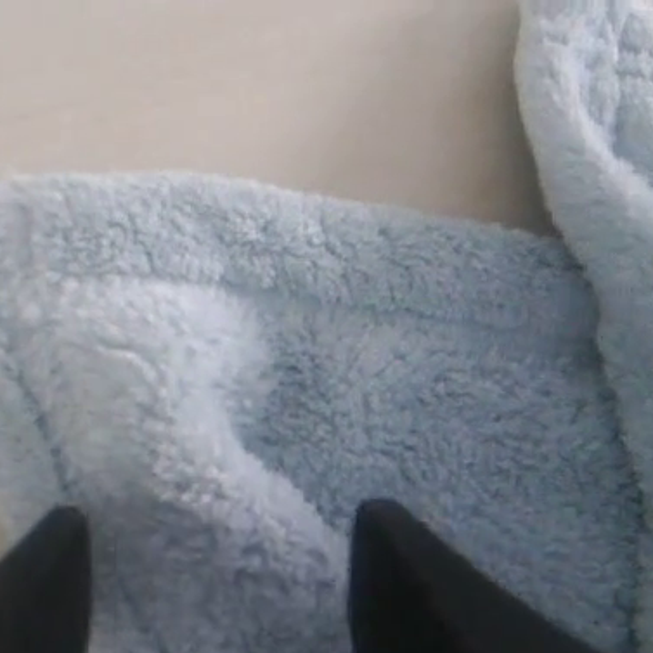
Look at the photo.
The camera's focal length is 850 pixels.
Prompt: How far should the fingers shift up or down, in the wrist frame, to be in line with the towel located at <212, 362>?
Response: up 1.1 inches

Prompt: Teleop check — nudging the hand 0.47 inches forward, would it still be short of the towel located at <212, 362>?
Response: yes

